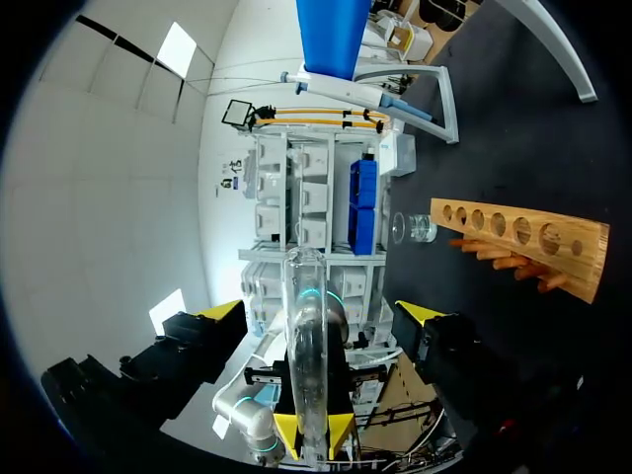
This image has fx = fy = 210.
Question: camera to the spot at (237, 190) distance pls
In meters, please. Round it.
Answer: around 2.36 m

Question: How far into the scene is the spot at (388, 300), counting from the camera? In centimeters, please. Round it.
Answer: around 69 cm

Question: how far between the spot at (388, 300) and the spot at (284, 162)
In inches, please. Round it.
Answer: around 58 in

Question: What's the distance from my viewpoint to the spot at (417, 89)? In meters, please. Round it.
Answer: around 0.40 m

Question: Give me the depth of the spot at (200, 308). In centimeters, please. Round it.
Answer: around 243 cm

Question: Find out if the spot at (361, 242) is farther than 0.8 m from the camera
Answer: yes

